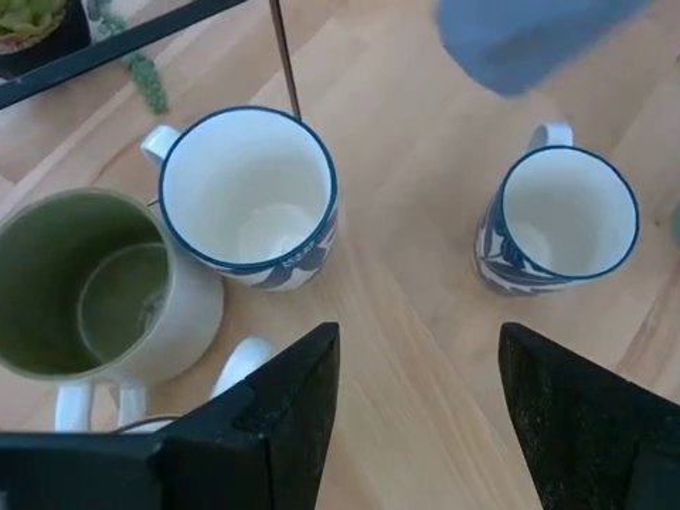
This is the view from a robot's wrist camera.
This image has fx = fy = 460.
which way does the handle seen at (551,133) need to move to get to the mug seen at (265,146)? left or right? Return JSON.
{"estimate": "left"}
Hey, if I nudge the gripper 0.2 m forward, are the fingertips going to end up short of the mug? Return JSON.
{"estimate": false}
